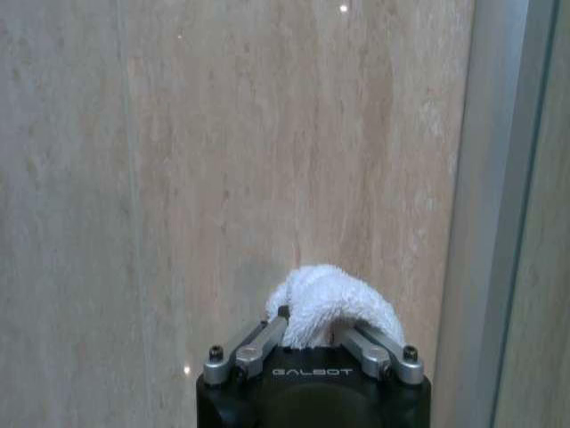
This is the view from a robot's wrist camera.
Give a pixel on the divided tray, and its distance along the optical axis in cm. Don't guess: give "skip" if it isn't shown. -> skip
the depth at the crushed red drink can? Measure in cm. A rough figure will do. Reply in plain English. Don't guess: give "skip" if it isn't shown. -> skip
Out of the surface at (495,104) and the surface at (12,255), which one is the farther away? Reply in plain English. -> The surface at (495,104), by depth.
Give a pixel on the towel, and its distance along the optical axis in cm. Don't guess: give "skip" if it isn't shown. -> (332,302), 14 centimeters
